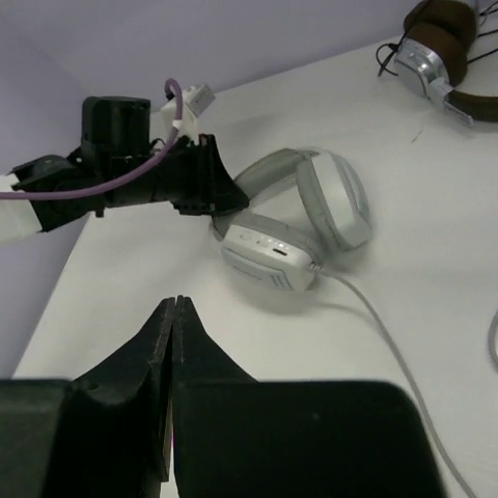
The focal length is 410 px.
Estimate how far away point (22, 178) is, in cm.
41.1
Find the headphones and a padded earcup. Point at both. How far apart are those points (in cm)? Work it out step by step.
Headphones: at (265, 249), depth ≈ 41.9 cm
Padded earcup: at (429, 35), depth ≈ 43.5 cm
Gap in the image plane ≈ 29.2 cm
Depth gap = 43.5 − 41.9 = 1.6 cm
Straight-line distance = √(gap in the image plane² + depth gap²) = √(29.2² + 1.6²) = 29.2 cm
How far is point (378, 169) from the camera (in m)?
0.482
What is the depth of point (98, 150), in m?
0.408
